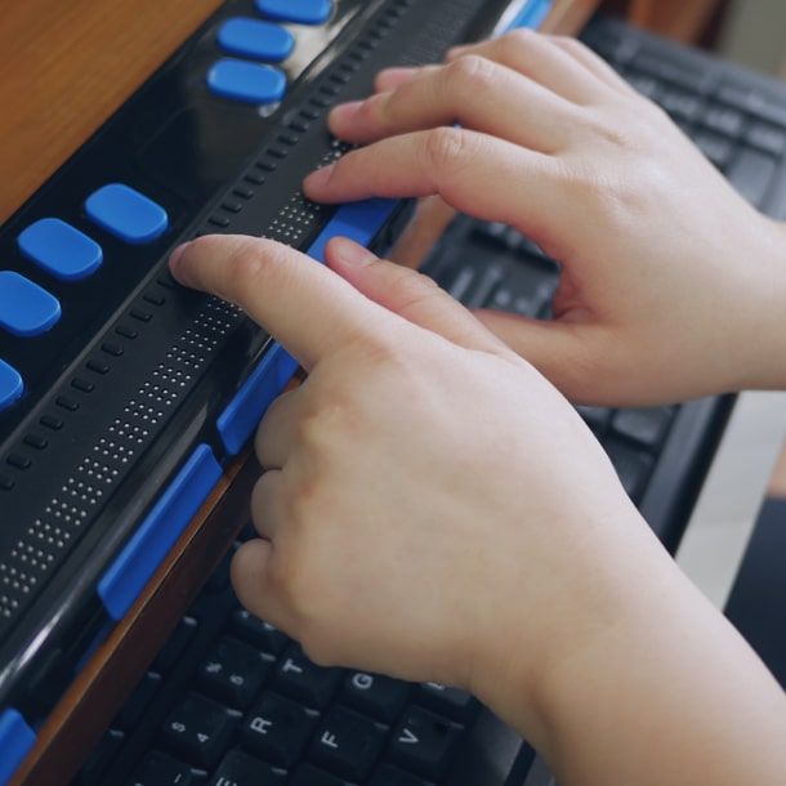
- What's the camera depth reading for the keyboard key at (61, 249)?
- 44.6 centimetres
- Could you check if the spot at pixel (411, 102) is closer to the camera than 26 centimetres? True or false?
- False
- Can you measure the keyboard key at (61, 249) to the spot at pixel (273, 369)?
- 6.7 centimetres
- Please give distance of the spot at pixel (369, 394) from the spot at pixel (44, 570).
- 9.1 centimetres
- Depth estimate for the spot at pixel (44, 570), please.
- 39.5 centimetres
